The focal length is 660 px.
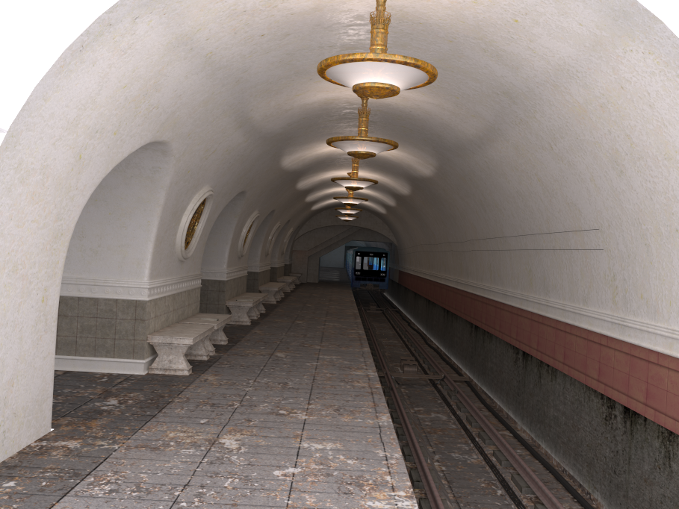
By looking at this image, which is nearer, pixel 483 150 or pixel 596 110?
pixel 596 110

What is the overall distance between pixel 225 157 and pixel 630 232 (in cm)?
581

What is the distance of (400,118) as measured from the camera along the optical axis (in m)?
10.7

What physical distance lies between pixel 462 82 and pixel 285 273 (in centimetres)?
2547

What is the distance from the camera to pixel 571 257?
8.56m

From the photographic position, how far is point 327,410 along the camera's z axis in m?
7.27

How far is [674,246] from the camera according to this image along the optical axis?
588 cm

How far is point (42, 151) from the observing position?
4934 millimetres

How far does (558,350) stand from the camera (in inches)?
360

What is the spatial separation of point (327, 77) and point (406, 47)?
1.85 m

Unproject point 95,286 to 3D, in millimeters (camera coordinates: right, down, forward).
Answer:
(-3195, 416, 8712)

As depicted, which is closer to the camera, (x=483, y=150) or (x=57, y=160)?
(x=57, y=160)

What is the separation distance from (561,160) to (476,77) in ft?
4.50

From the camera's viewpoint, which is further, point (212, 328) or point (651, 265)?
point (212, 328)

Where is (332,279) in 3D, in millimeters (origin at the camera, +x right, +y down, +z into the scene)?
(-411, 1542, 40781)

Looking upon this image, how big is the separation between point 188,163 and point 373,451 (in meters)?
4.55

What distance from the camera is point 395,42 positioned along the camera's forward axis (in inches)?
277

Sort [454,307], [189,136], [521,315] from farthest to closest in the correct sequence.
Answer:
[454,307] → [521,315] → [189,136]

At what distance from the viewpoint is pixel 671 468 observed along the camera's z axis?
241 inches

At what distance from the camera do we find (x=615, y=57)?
5.14 m

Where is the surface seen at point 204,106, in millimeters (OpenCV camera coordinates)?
(-1492, -1637, 7341)

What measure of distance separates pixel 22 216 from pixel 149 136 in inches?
77.4

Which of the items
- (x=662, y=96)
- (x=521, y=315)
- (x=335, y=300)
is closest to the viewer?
(x=662, y=96)
